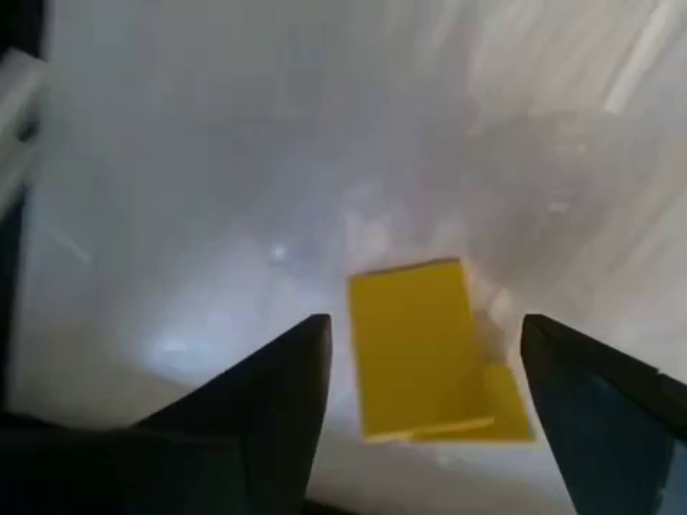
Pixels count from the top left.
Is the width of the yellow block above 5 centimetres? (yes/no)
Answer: no
